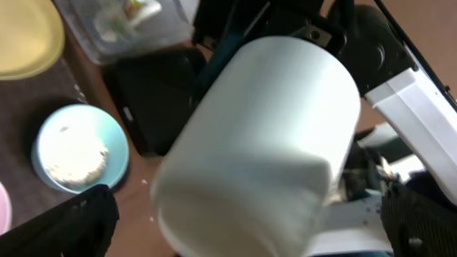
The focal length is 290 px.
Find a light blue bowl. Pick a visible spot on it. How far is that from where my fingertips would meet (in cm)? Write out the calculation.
Where the fingertips would meet: pixel (242, 199), depth: about 9.5 cm
Light blue bowl: pixel (77, 116), depth: about 40.8 cm
Ahead = object depth - fingertip depth = 40.8 - 9.5 = 31.3 cm
Right of the fingertips: about -23.9 cm
Down from the fingertips: about -0.8 cm
Straight-line distance = sqrt(ahead^2 + right^2 + down^2) = sqrt(31.3^2 + (-23.9)^2 + (-0.8)^2) = 39.4 cm
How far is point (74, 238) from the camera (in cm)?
8.0
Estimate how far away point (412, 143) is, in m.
0.28
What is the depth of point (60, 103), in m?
0.41
